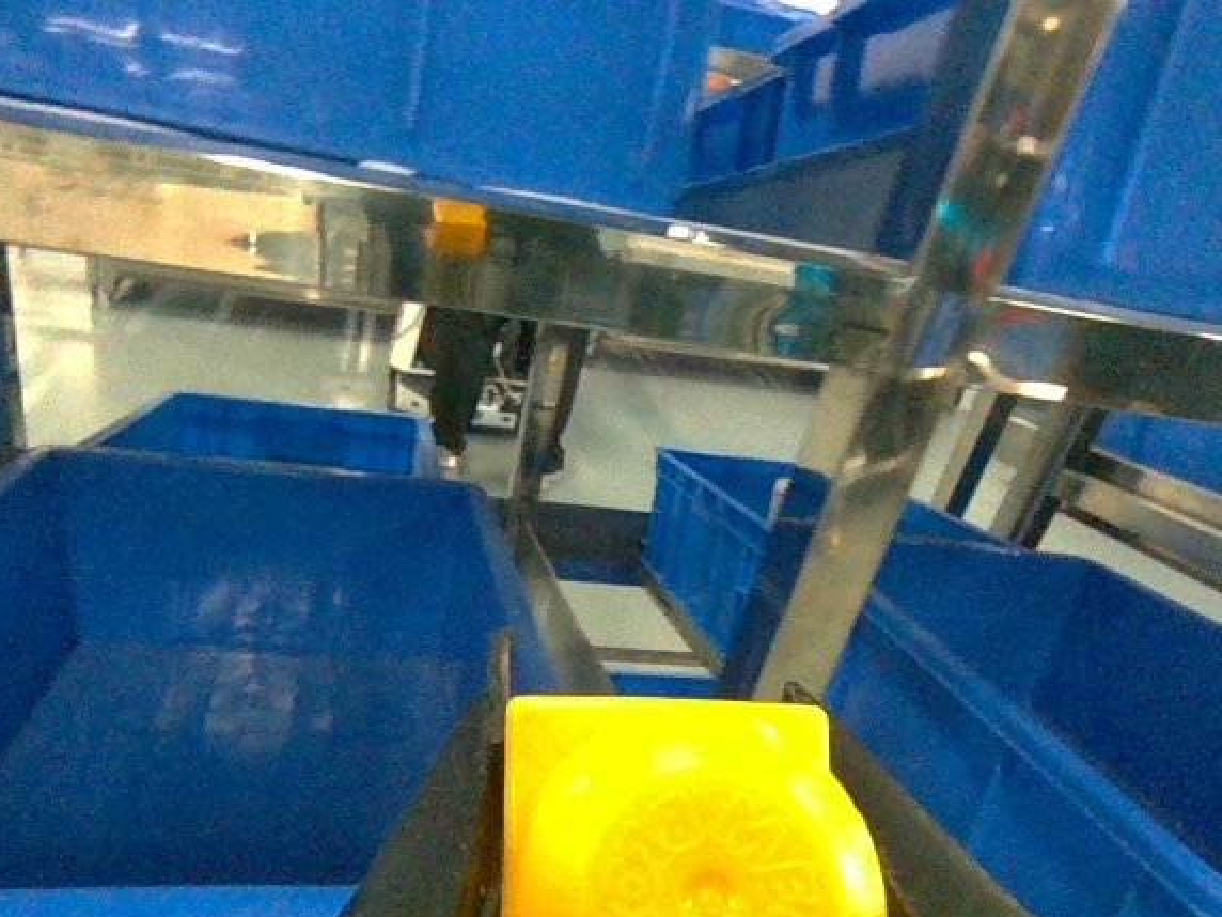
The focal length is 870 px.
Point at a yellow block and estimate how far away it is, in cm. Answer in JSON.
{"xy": [691, 877], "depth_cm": 6.5}
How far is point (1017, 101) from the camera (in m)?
0.31
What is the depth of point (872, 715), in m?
0.65
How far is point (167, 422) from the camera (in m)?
1.03
